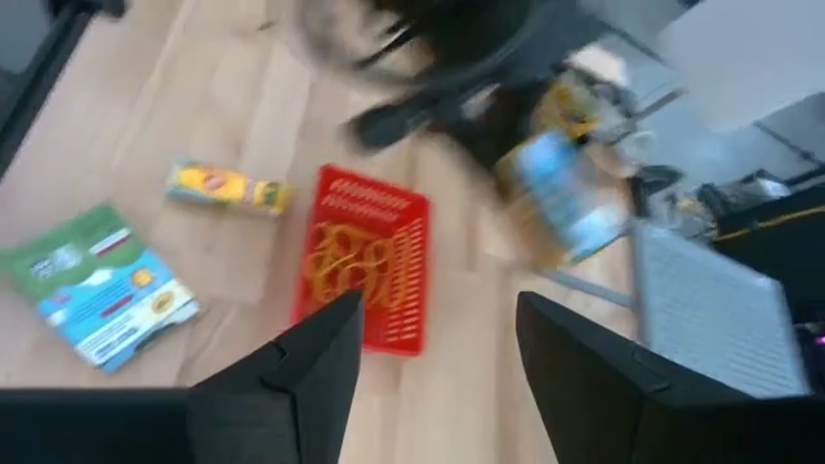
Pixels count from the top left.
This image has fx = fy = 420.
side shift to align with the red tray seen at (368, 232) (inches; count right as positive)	-2
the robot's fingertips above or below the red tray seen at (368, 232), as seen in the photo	below
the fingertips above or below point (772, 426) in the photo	above
